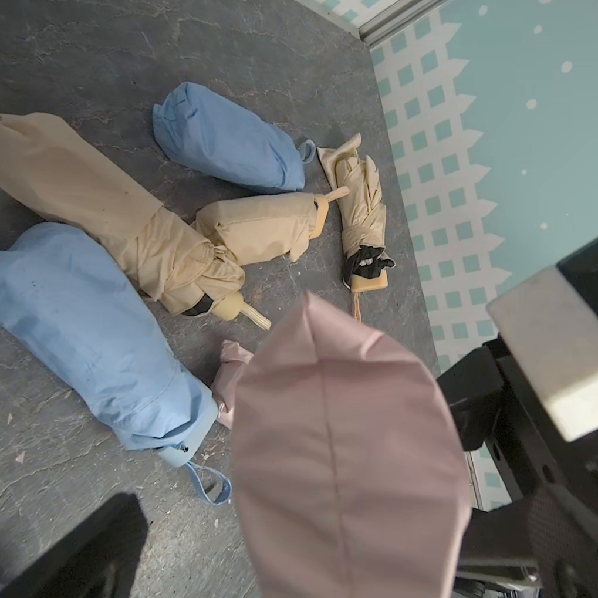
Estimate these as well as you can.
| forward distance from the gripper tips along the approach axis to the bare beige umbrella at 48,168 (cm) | 18.0 |
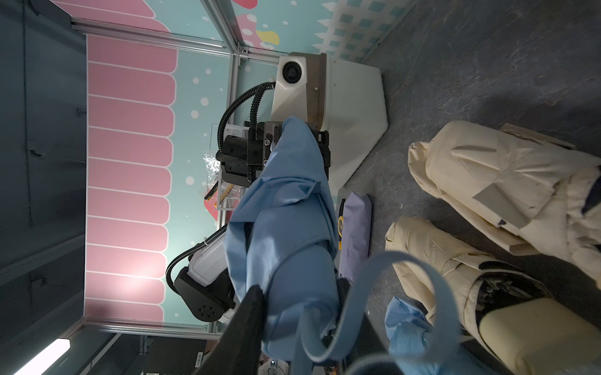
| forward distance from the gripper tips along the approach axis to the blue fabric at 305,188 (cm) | 3.9 |
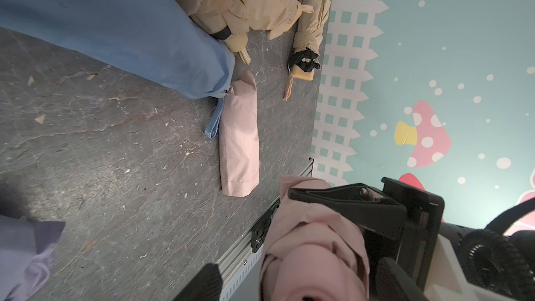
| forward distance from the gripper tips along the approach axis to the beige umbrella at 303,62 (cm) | 43.4 |
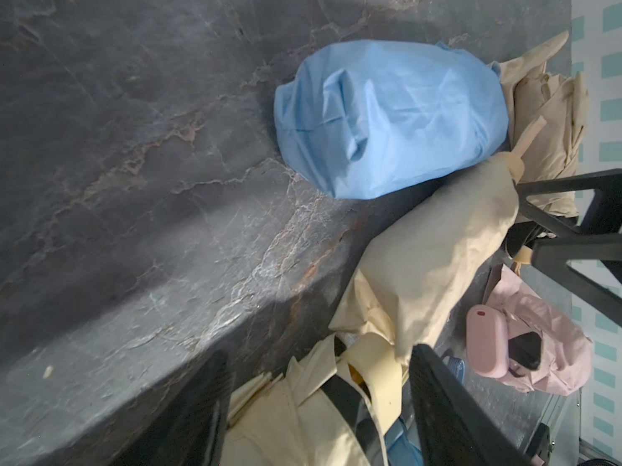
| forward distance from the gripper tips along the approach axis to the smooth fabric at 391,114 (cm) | 5.3 |
